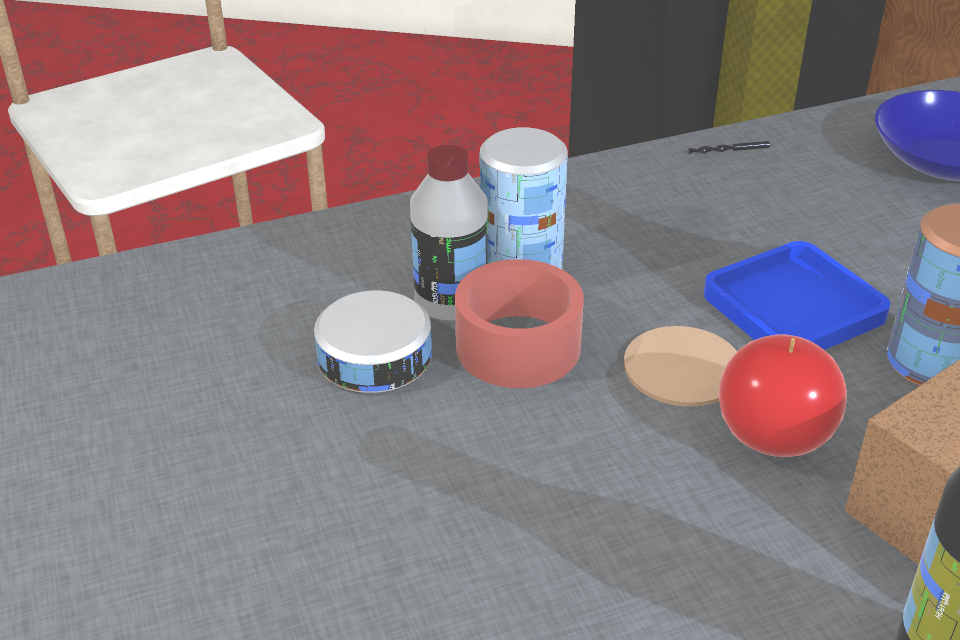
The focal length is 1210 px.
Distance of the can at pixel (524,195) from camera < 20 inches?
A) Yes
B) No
B)
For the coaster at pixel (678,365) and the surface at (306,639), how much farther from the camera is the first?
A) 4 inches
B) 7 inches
B)
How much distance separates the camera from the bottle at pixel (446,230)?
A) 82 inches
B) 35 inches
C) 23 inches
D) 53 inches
B)
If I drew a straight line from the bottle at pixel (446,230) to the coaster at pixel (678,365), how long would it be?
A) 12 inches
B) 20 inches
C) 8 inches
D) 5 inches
C)
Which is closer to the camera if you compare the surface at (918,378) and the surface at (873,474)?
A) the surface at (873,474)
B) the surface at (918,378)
A)
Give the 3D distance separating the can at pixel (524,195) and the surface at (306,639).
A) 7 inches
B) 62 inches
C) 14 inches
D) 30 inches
C)
